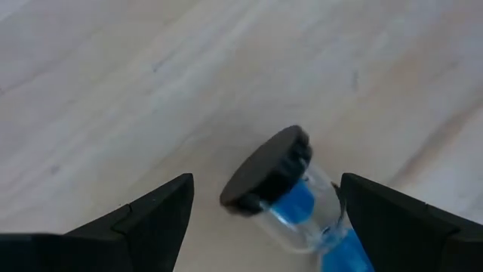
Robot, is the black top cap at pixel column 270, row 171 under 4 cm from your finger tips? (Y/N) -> Y.
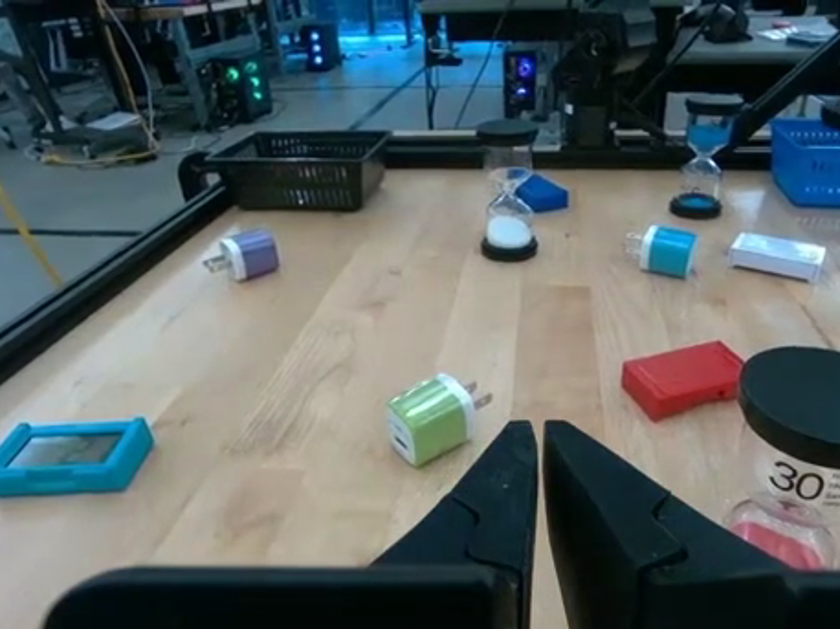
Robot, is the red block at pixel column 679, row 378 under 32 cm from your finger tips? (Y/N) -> Y.
